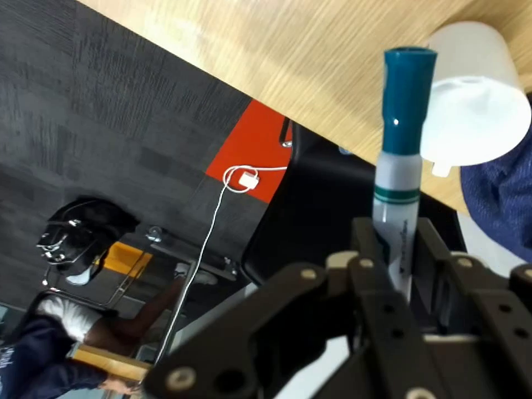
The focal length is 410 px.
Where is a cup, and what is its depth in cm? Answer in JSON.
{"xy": [476, 111], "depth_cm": 30.4}
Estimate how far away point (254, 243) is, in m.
0.777
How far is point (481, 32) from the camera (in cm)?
30.9
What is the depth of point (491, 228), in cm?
49.7
